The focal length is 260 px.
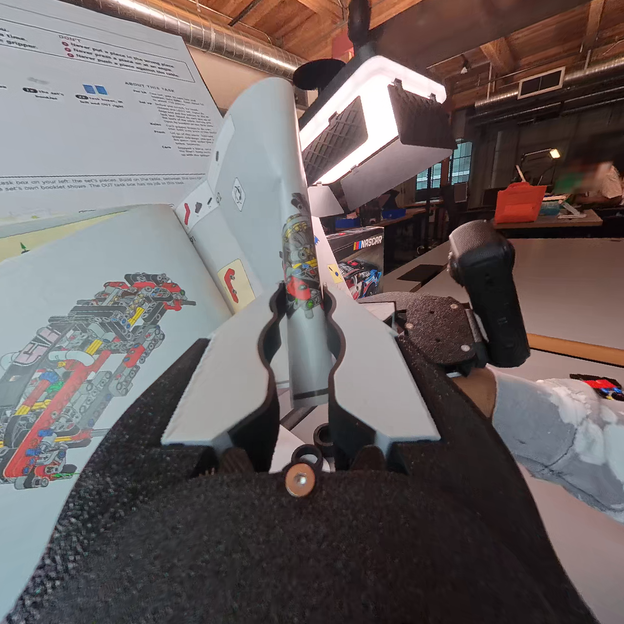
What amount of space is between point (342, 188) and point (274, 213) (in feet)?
1.672

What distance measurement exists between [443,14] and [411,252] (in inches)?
106.64

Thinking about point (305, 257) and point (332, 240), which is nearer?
point (305, 257)

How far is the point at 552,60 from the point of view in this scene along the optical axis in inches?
183.19

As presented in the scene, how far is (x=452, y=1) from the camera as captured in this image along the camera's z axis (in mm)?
2901

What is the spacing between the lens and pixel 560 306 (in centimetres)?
64.1

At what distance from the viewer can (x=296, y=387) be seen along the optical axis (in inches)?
4.79

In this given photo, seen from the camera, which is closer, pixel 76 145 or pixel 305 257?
pixel 305 257

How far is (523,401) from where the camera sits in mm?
209

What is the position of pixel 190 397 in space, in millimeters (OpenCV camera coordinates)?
(-33, 24, 72)

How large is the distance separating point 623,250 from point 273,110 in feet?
4.999

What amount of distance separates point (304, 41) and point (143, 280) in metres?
5.355

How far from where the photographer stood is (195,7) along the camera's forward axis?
2.818 m

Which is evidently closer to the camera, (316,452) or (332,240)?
(316,452)

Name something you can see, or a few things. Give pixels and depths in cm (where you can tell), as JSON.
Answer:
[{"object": "open building-instruction booklet", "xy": [101, 303], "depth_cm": 19.0}, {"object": "printed instruction sheet", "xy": [101, 101], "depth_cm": 25.3}, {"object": "race-car set box", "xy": [361, 259], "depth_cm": 60.5}, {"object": "bright lamp panel", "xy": [371, 135]}]

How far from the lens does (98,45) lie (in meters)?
0.272

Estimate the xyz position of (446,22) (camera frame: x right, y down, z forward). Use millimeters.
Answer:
(1544, -3321, 3001)

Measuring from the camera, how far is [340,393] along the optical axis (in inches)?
2.92
